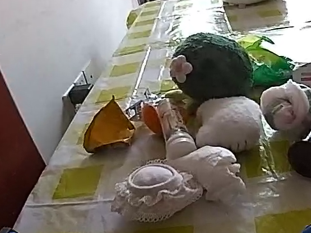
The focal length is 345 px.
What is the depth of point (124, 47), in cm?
79.8
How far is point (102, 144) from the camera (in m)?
0.433
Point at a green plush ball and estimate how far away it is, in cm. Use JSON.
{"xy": [212, 67], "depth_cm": 41.3}
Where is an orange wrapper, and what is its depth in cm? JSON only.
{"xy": [109, 131], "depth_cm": 44.6}
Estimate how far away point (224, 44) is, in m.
0.429
